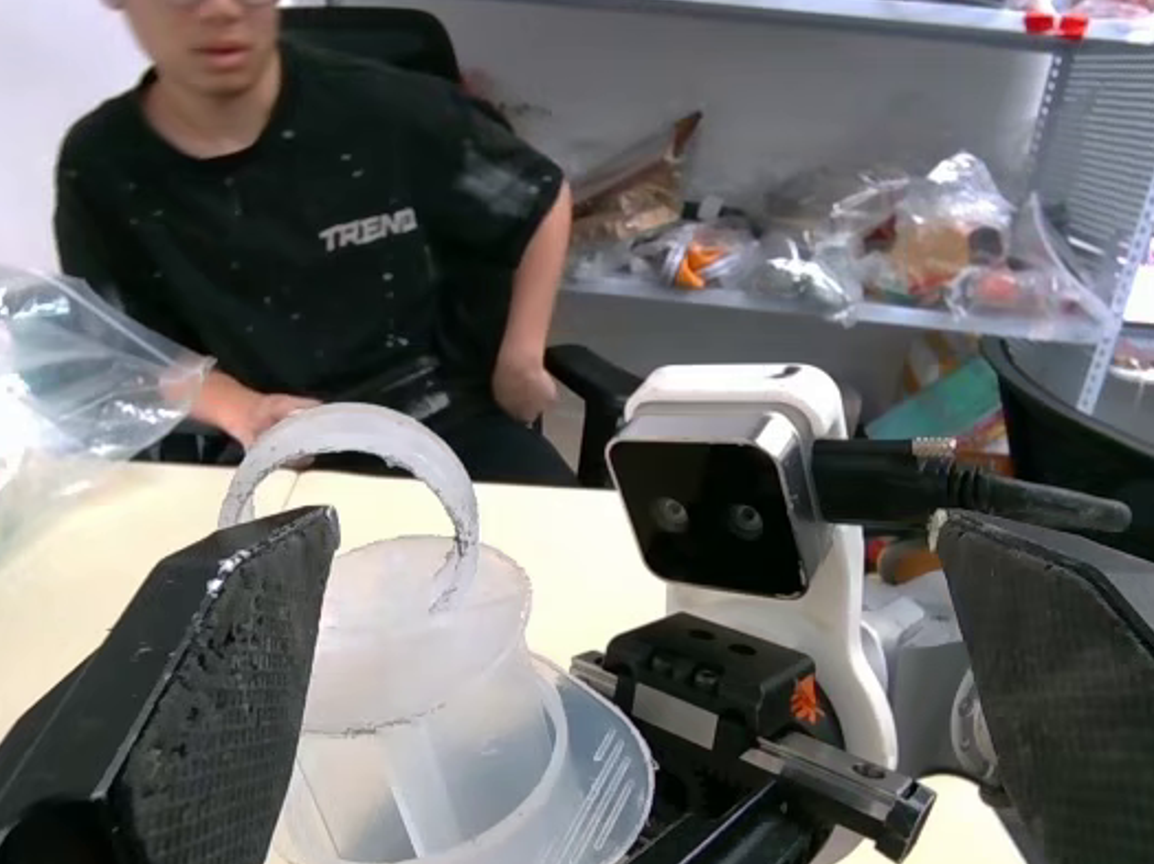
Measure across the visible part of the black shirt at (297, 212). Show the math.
Real span ≈ 47.2 cm
Edge pixels: (81, 119), (505, 302)
Span in pixels = √((505 − 81)² + (302 − 119)²) = 462 px
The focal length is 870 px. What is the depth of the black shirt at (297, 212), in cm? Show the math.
Depth = focal length × real span / span in pixels = 870 × 47.2 / 462 = 88.9 cm
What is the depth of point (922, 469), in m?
0.17
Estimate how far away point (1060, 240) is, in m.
1.39
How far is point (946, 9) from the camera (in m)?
1.22
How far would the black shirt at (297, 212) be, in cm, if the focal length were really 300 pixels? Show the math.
Depth = focal length × real span / span in pixels = 300 × 47.2 / 462 = 30.6 cm
